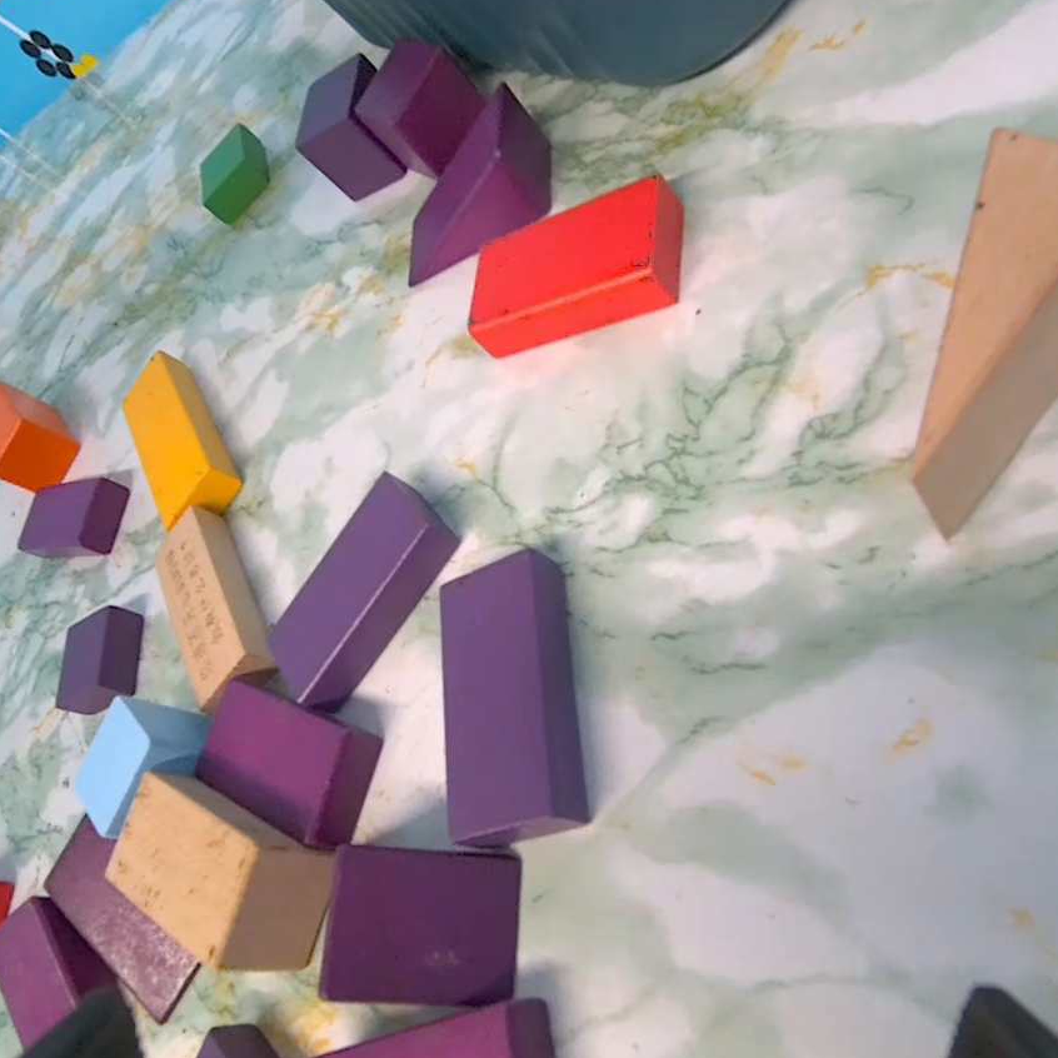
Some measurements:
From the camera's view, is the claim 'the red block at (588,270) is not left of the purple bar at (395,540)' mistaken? no
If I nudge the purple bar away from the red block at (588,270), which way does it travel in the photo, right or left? left
